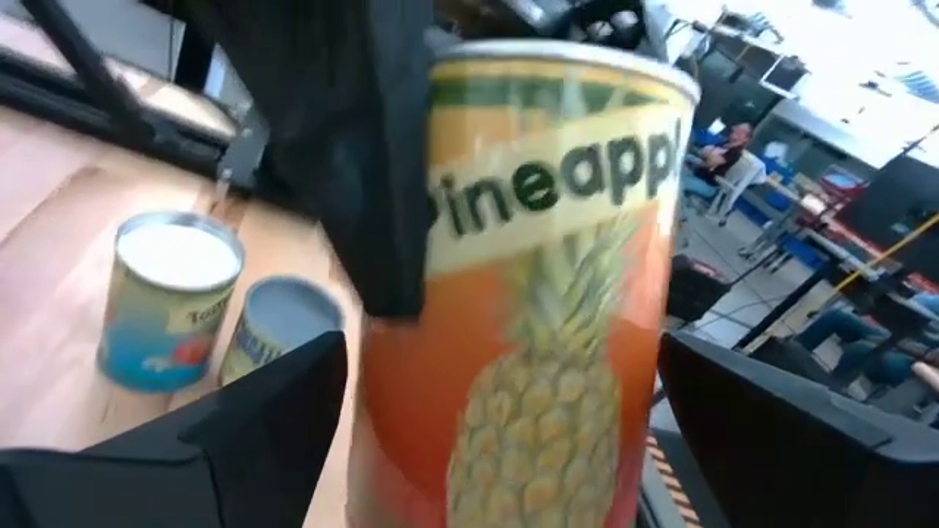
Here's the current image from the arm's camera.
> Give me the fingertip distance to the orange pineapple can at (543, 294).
Around 34 mm, I'd say.
